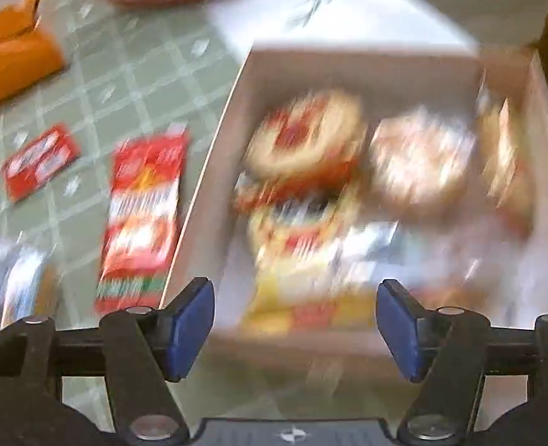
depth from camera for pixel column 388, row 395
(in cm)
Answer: 23.9 centimeters
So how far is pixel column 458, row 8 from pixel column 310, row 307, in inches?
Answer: 66.3 inches
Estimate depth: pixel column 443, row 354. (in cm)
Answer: 7.8 centimeters
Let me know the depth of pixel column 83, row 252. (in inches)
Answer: 12.8 inches
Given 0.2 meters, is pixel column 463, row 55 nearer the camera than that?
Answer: No
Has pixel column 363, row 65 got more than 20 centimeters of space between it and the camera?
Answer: Yes
